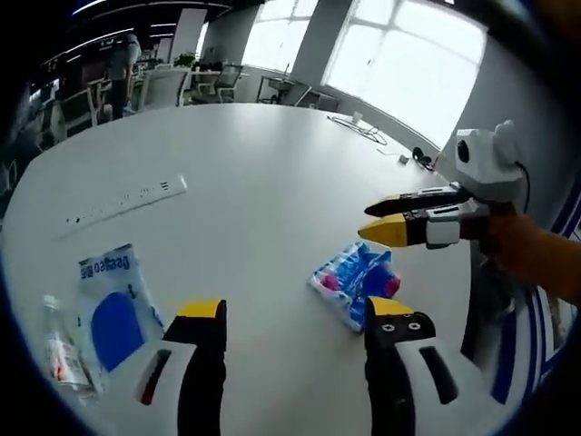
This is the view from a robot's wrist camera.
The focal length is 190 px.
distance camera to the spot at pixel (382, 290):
0.259 meters
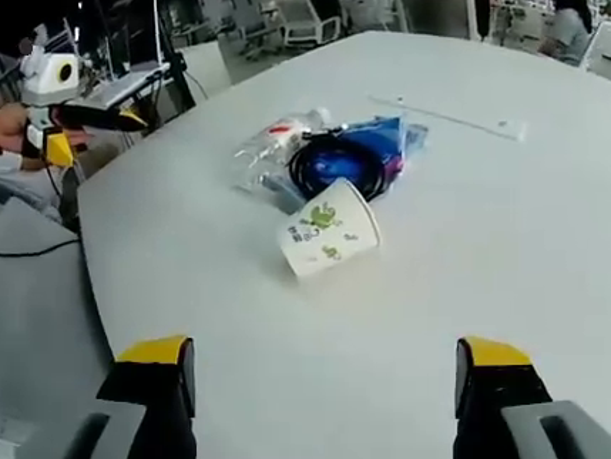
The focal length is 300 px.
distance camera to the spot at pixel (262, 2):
4.211 meters
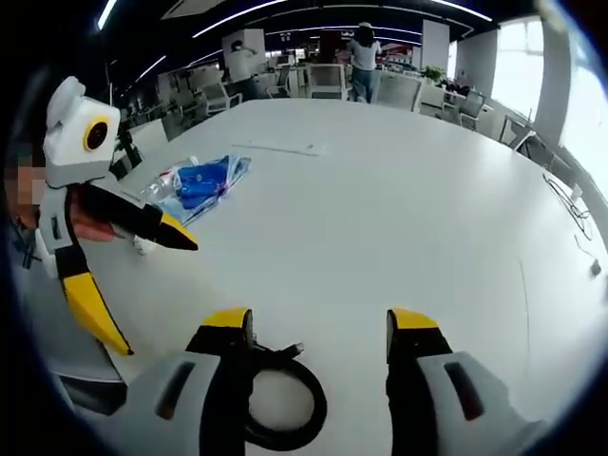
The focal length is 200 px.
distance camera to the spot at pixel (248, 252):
0.260 meters
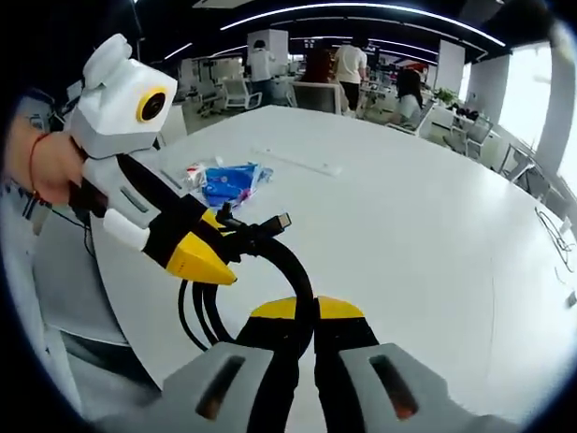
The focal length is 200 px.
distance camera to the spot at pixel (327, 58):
1.235 meters
